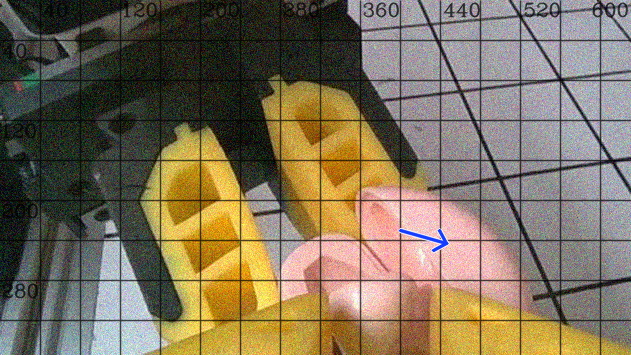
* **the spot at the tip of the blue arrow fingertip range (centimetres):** 1.8
